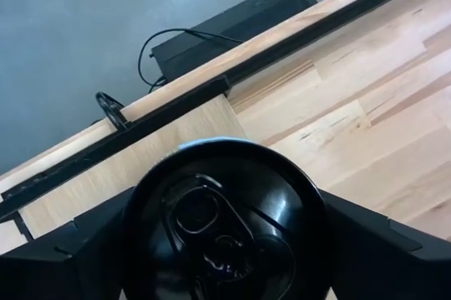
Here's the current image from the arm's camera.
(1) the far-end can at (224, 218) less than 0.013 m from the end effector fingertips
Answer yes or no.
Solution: no
